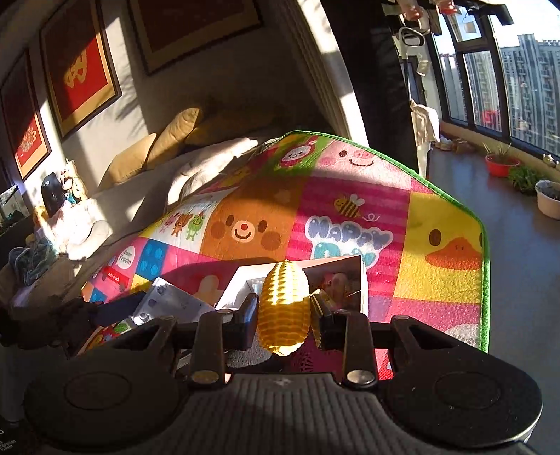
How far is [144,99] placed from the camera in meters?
1.242

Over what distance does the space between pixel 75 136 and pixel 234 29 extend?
51.24 inches

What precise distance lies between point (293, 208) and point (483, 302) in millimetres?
357

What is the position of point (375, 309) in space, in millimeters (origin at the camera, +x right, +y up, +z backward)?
(135, -115, -344)

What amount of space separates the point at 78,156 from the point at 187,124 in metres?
1.087

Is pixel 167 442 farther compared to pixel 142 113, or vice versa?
pixel 142 113

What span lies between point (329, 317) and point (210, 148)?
0.974 meters

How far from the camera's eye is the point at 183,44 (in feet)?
3.481

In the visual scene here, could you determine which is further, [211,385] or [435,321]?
[435,321]

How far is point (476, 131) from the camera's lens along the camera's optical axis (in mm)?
2125

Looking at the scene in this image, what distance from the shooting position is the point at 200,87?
1.184 metres

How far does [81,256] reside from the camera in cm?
123.3

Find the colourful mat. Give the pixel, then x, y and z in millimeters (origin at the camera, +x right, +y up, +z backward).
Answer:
[438,274], at (235, -67, -336)

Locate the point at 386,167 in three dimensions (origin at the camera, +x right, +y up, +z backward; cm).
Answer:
(20.1, 11.5, -46.7)

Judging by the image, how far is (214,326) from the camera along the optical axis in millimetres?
82

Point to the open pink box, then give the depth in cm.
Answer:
[329,263], 37.2 cm

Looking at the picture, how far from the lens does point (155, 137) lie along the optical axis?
127.1cm

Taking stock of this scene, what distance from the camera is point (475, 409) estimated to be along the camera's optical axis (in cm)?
3.4

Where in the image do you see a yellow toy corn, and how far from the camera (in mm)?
(284, 292), 133 mm

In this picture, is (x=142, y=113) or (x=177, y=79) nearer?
(x=177, y=79)
